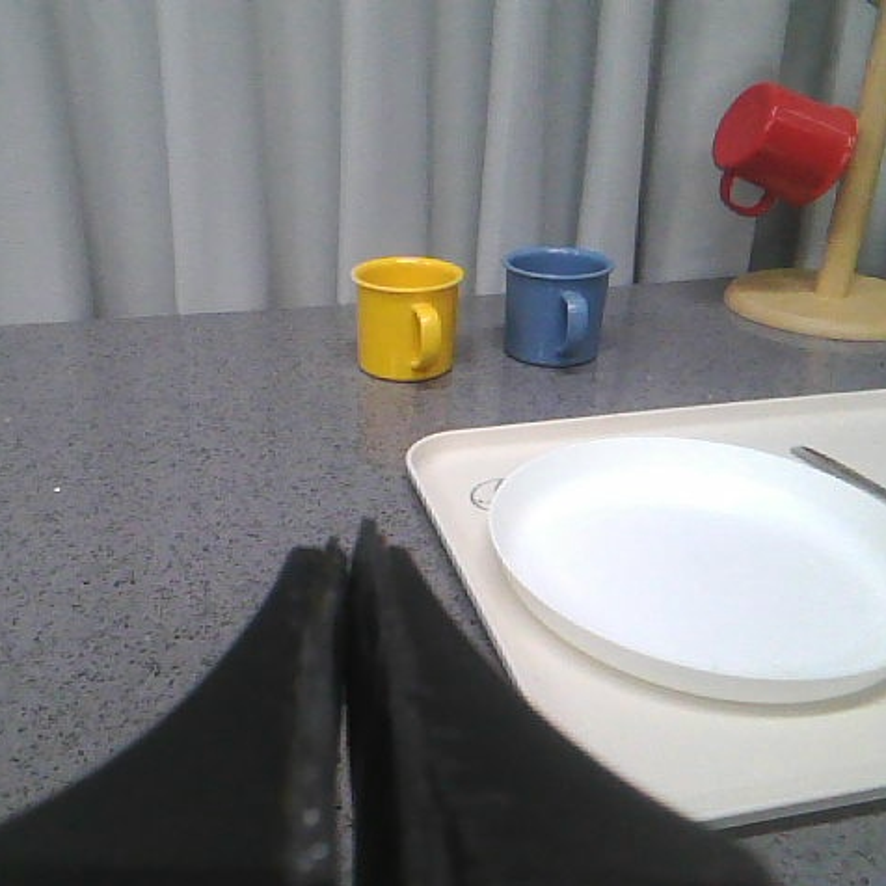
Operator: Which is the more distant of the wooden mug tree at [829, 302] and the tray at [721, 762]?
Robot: The wooden mug tree
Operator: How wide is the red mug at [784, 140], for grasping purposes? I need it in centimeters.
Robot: 9.4 centimeters
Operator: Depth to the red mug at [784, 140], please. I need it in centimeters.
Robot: 65.6 centimeters
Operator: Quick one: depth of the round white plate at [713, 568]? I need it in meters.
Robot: 0.418 meters
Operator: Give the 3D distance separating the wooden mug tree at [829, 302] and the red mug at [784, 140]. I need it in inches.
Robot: 5.9 inches
